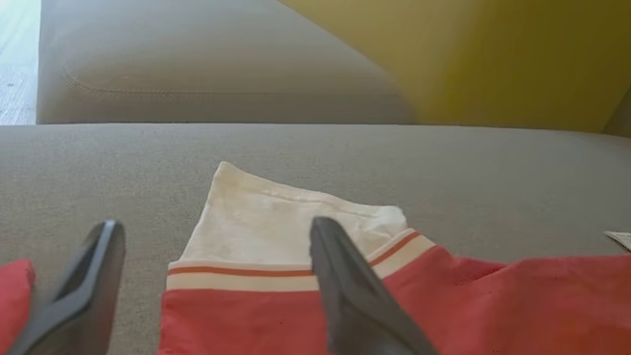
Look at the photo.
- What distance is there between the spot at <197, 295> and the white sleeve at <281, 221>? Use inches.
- Around 3.7 inches
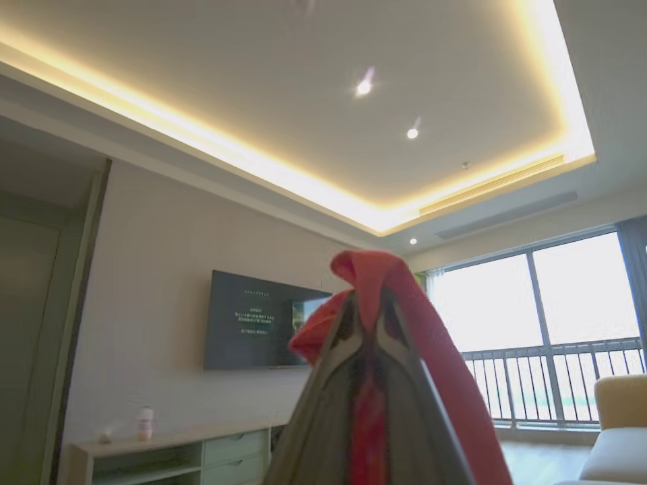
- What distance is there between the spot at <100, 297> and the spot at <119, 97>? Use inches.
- Around 54.4 inches
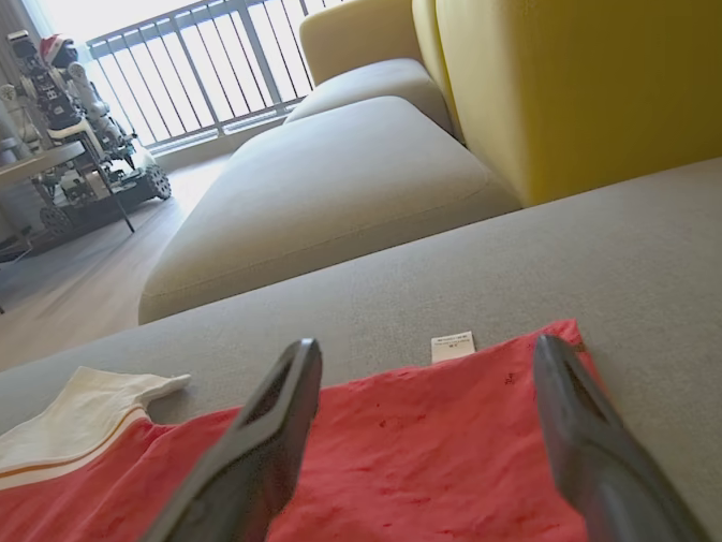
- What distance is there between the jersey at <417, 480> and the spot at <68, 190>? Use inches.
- Around 133.2 inches
